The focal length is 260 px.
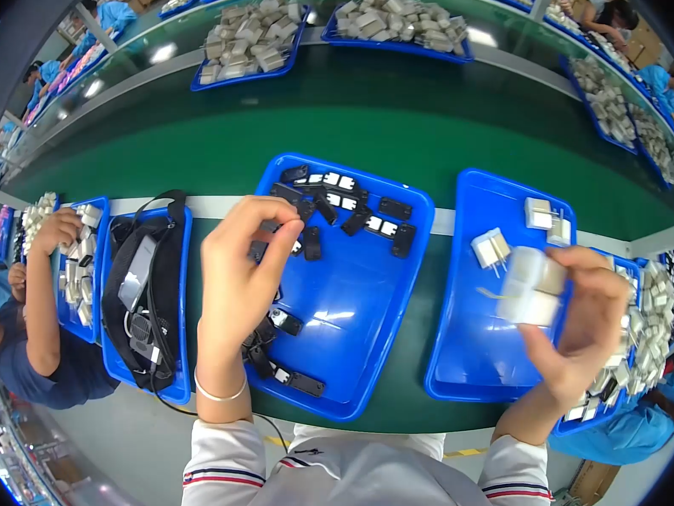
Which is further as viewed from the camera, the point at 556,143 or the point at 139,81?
the point at 556,143

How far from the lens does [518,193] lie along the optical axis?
13.36 inches

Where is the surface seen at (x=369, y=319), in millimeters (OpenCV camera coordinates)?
(44, 90, 344)

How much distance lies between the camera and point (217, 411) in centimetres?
24.4

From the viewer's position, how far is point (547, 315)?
0.422ft

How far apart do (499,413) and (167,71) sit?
1280 millimetres

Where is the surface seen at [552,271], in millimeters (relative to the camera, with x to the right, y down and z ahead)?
(138, 12, 123)

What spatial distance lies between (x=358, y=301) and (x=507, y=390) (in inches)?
10.47

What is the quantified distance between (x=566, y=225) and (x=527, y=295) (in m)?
0.328

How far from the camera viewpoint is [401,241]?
1.141 feet

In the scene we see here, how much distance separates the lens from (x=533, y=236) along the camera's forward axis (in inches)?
13.11

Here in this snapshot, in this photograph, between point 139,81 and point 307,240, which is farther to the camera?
point 139,81

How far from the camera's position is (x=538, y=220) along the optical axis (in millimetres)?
312

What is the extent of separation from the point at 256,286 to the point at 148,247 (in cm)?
29.5

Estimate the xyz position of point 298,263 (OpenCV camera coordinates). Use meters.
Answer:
(-0.054, 0.015, 0.359)

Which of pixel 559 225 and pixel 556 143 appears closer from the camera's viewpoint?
pixel 559 225

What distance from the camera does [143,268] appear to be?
333 mm

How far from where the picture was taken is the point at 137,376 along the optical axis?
1.061ft

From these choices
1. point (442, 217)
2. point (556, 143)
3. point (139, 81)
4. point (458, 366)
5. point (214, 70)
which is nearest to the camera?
point (458, 366)

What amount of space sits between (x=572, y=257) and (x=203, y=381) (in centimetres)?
33.8

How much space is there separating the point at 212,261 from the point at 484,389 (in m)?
0.376

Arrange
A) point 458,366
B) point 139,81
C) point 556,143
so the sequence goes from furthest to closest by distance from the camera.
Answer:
1. point 556,143
2. point 139,81
3. point 458,366

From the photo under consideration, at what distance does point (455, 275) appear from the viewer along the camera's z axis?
1.050 ft
